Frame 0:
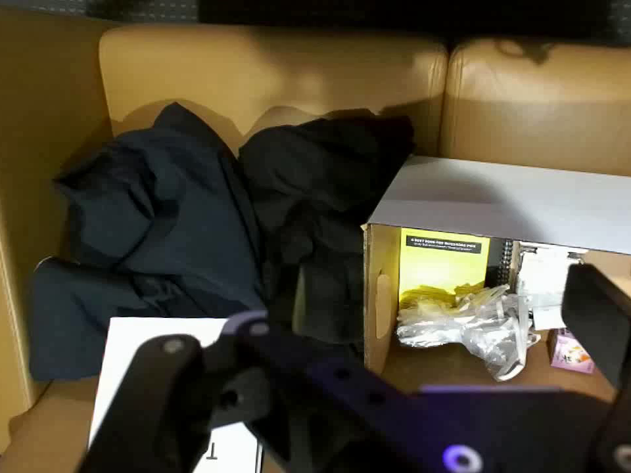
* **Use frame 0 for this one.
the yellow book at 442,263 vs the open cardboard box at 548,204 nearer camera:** open cardboard box
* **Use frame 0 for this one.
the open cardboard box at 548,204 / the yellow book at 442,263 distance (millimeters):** 225
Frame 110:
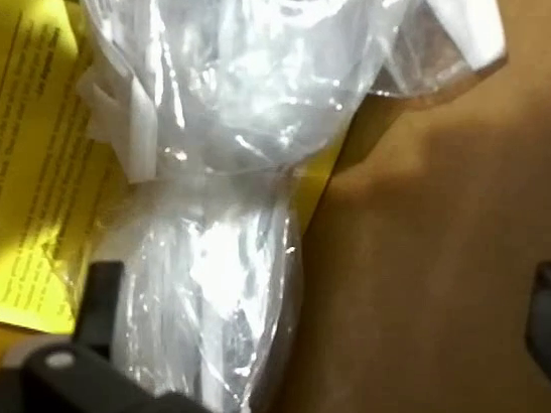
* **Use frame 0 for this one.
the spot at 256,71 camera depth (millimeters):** 786
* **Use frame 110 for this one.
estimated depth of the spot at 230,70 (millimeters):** 233
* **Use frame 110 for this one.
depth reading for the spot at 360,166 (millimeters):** 306
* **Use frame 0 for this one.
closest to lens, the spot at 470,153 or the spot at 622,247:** spot at 622,247
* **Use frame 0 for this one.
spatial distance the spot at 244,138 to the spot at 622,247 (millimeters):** 574
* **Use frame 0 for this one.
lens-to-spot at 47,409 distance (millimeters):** 767
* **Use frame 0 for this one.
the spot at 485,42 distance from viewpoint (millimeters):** 719
